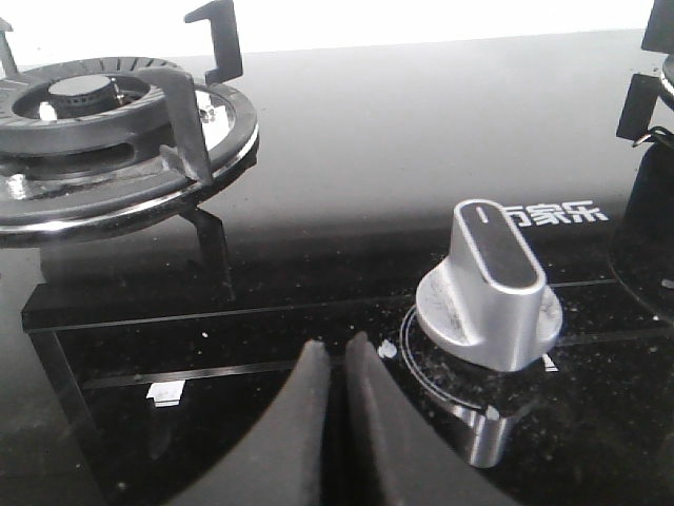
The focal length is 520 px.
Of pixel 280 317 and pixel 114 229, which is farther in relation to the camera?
pixel 114 229

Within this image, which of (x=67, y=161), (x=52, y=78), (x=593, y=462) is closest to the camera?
(x=593, y=462)

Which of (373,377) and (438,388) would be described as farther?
(438,388)

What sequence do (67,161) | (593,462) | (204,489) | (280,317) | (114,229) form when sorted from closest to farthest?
(204,489)
(593,462)
(280,317)
(114,229)
(67,161)

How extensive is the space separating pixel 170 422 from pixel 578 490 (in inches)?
4.39

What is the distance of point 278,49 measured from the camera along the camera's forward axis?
0.559 meters

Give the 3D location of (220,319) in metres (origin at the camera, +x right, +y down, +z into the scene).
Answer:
(-0.043, 0.032, 0.192)

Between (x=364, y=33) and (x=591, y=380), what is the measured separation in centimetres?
48.1

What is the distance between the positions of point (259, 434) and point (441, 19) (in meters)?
0.570

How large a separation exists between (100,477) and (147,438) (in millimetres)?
15

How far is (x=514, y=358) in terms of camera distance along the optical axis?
0.142 meters

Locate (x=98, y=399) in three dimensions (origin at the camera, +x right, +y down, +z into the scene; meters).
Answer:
(-0.074, 0.052, 0.162)

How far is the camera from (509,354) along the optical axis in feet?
0.465

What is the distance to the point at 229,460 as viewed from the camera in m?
0.064

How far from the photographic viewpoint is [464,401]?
5.93 inches

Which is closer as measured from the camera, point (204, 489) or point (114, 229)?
point (204, 489)

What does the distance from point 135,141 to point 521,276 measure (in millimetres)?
232

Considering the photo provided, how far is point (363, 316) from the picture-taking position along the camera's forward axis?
18.7 centimetres

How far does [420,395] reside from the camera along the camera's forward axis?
15.5 cm

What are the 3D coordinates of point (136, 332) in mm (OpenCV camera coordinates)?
(-73, 36, 188)

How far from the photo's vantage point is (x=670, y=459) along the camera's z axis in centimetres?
13.6

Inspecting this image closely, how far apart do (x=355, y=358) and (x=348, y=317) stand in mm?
93

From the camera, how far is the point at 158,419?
0.155 m
